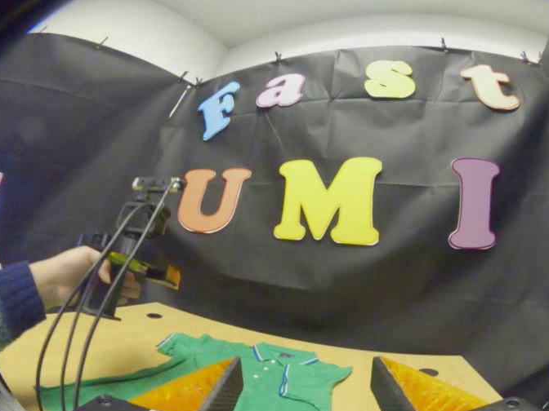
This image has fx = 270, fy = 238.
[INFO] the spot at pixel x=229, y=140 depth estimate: 112.0 cm
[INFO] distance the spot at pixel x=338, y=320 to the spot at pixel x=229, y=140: 92.3 cm
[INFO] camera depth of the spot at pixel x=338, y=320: 71.0 cm
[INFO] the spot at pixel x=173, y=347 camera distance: 54.8 cm
